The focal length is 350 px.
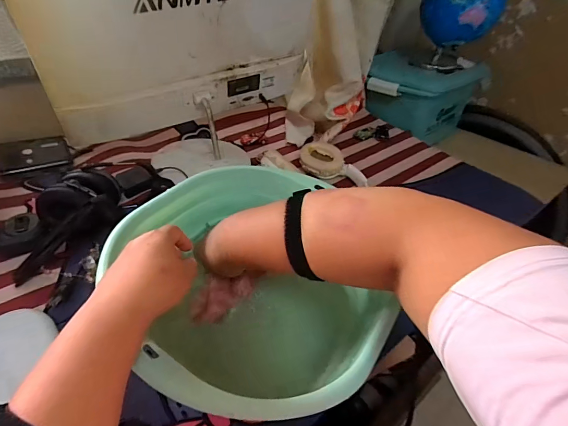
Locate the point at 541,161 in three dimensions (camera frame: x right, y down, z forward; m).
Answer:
(0.793, -0.164, 1.170)

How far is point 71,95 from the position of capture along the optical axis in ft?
1.869

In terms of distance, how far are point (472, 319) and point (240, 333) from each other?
31.3 cm

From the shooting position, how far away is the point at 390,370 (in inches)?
22.77

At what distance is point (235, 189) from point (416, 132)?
25.34 inches

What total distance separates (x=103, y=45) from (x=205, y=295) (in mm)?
444

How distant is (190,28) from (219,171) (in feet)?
0.995

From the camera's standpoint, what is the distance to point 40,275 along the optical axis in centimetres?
48.4

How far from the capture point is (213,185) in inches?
19.97

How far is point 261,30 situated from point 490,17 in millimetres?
551

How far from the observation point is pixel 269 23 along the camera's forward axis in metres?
0.684

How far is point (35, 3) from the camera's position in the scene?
0.457 metres

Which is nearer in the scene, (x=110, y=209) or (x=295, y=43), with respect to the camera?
(x=110, y=209)

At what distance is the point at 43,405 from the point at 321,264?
0.234 metres

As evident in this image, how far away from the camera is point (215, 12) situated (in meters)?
0.609

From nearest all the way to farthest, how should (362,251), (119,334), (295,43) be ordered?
1. (119,334)
2. (362,251)
3. (295,43)

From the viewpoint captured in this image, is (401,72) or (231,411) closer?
(231,411)

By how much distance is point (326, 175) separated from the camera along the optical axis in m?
0.736

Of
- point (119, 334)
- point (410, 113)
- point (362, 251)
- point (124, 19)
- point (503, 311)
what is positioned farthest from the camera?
point (410, 113)

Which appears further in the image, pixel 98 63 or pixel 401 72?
pixel 401 72

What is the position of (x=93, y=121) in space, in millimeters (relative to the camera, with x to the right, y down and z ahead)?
(-362, -175, 623)

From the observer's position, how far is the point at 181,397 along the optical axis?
30.5cm

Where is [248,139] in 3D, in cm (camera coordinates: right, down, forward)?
(-8.8, -17.7, 82.2)
